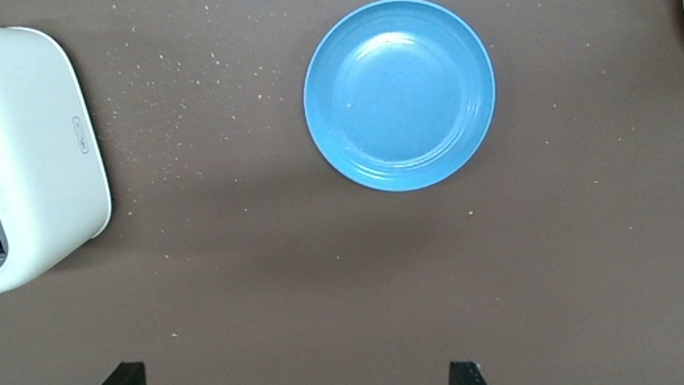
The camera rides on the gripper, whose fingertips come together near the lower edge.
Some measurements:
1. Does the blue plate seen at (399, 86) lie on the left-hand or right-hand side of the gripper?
Right
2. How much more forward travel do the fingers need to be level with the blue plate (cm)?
38.8 centimetres
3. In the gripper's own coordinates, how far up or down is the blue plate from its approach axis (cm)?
Up: 12.6 centimetres
